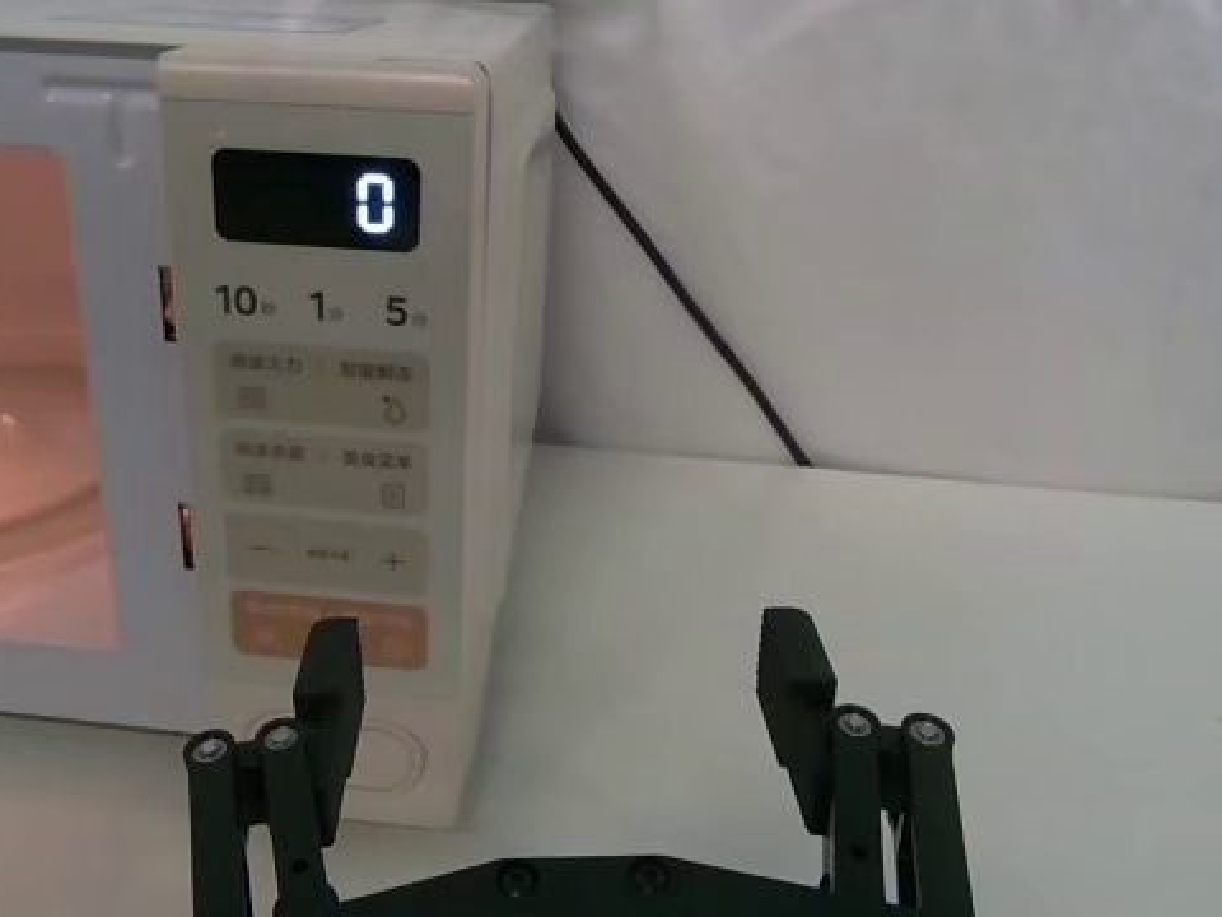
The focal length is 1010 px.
- Compute the depth of the display near (316, 199) in camera coordinates.
A) 255 mm
B) 530 mm
C) 2293 mm
D) 1103 mm
- A) 255 mm
- is the display near (316, 199) thinner than 50 mm across
A) Yes
B) No
- A) Yes
- Tell me the actual length of the display near (316, 199).
A) 53 mm
B) 90 mm
C) 32 mm
- A) 53 mm
